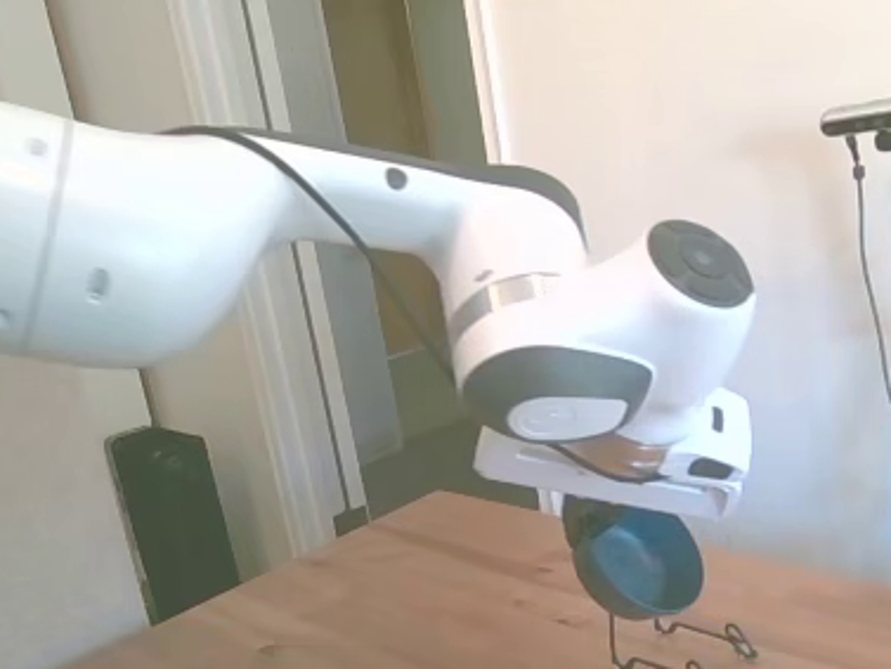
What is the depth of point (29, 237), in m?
0.37
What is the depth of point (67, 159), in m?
0.39
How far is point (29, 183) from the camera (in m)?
0.37
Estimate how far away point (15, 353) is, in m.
0.41
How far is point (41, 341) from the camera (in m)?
0.40
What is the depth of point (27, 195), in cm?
37.3
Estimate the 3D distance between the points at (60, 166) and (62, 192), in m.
0.01
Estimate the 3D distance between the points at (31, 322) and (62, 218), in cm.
4.7
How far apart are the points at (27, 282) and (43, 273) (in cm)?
0.7
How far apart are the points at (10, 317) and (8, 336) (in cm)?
1.3
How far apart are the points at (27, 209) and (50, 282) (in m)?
0.03
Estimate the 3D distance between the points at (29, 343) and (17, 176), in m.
0.07
